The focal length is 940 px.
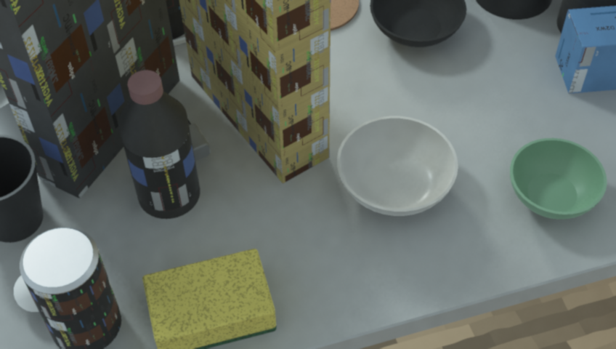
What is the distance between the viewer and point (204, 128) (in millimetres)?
1031

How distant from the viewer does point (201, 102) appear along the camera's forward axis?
1053 mm

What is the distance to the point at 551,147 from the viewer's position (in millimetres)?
976

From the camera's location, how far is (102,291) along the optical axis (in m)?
0.815

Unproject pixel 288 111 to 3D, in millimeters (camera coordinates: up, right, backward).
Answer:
(60, -19, -900)

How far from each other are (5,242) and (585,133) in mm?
621

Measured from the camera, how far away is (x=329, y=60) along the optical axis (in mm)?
884

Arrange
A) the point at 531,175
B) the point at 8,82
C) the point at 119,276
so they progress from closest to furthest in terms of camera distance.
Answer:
the point at 8,82 → the point at 119,276 → the point at 531,175

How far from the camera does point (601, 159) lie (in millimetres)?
998

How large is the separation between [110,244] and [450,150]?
0.357 m

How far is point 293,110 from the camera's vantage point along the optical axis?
0.905m

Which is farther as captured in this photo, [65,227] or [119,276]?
[119,276]

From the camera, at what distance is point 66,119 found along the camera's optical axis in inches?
35.28

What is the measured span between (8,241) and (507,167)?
51.9 cm

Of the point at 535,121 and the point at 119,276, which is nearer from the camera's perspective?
the point at 119,276

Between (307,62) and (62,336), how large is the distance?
0.331 meters

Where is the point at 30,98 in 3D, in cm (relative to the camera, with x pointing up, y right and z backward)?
(7.0, -25.5, -86.4)
